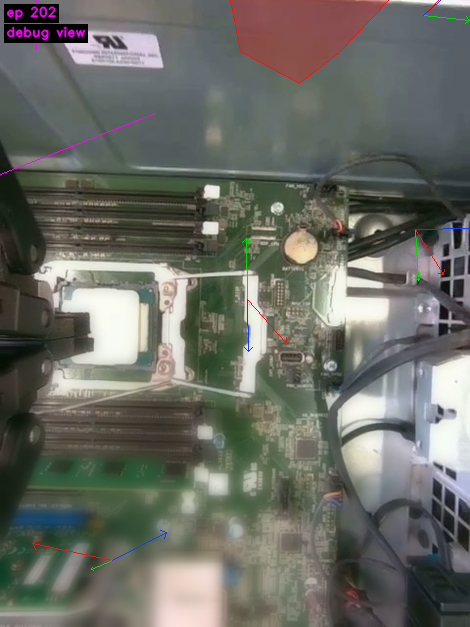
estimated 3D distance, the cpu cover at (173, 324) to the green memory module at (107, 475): 0.090 m
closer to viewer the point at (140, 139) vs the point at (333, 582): the point at (140, 139)
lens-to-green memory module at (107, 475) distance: 0.210 m
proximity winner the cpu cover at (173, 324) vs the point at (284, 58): the point at (284, 58)
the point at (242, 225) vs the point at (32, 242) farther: the point at (242, 225)
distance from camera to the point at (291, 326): 0.237 m
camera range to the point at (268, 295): 0.236 m
